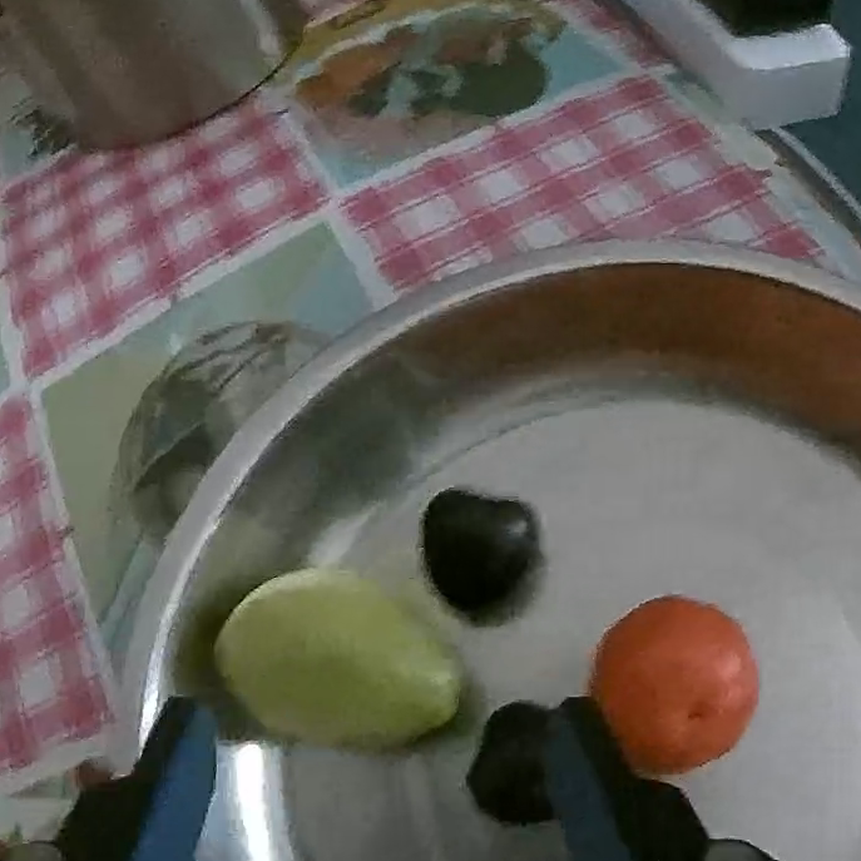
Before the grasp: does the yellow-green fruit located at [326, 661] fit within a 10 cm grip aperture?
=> Yes
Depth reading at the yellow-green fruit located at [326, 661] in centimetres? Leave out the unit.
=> 15.9
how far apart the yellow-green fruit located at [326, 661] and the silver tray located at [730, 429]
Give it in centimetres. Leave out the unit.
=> 11.7
